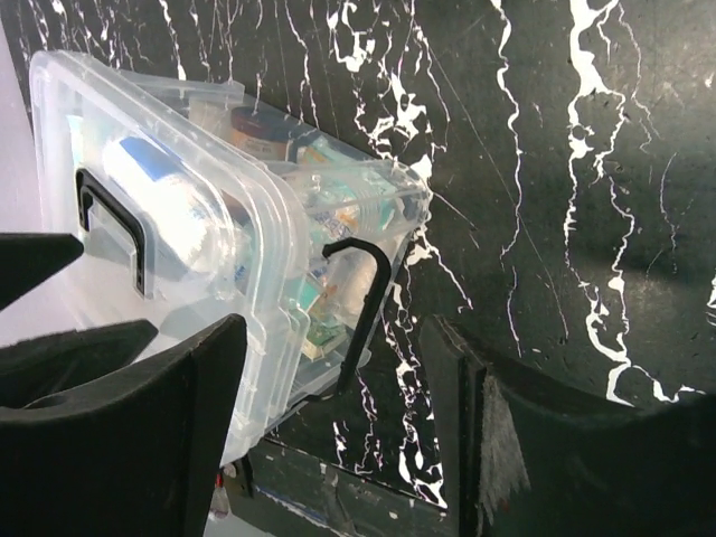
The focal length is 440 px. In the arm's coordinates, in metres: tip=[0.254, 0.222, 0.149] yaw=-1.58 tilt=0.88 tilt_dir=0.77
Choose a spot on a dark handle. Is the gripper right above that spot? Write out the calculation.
Dark handle: pixel (91, 190)
Where the gripper would land: (492, 250)
Offset right in the image ~ -0.168 m
Offset up in the image ~ 0.031 m
Image right, in the arm's axes = (cos(yaw), sin(yaw)) = (cos(-1.58), sin(-1.58)) = (-0.009, -1.000)
Image up, in the arm's axes = (-sin(yaw), cos(yaw)) = (1.000, -0.009)
Move = offset right * image right + offset up * image up = -0.168 * (-0.009, -1.000) + 0.031 * (1.000, -0.009) = (0.033, 0.168) m
New position = tip + move = (0.254, 0.222) + (0.033, 0.168) = (0.287, 0.390) m
Distance to move = sqrt(0.033**2 + 0.168**2) = 0.171 m
Lined up (within 0.02 m)? 0.171 >= 0.02, so no
